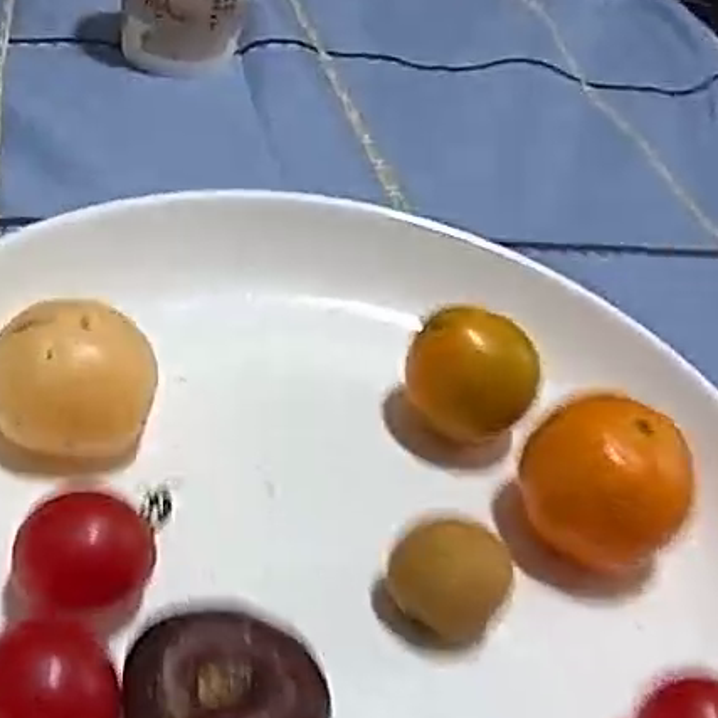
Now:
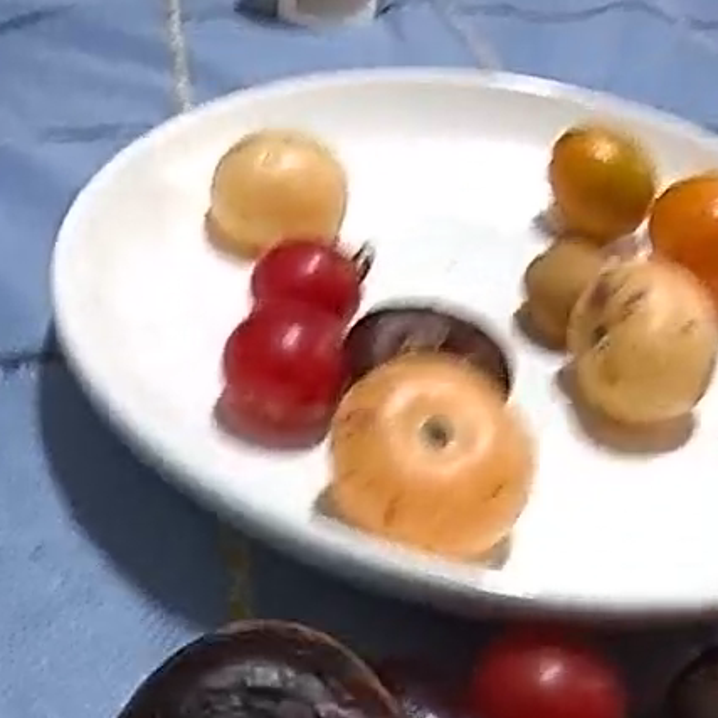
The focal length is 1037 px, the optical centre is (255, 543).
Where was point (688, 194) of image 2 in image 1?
[578, 421]
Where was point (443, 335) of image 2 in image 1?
[245, 671]
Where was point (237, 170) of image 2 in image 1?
[18, 359]
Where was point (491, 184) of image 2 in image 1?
[338, 349]
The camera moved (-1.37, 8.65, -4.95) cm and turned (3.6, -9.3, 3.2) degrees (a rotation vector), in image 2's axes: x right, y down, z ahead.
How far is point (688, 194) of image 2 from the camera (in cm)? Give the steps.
Same point in image 1: (578, 421)
Lens distortion: too large to triangulate
Depth by eye ≈ 28.1 cm
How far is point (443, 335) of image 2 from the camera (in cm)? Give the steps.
Same point in image 1: (245, 671)
Lens distortion: small
With the camera's turn undone = (245, 671) rotated by (-3.6, 9.3, -3.2) degrees = (425, 735)
Parallax in y = 735 - 335 = 400 px
Pixels from centre = 735 - 543 = 192 px
Depth = (focal length · move down - pixels from centre · move ahead) / parallax = (1037 · 8.65 - 192 · (-4.95)) / 400 = (8970.05 - (-950.4)) / 400 = 9920.45 / 400 = 24.8 cm
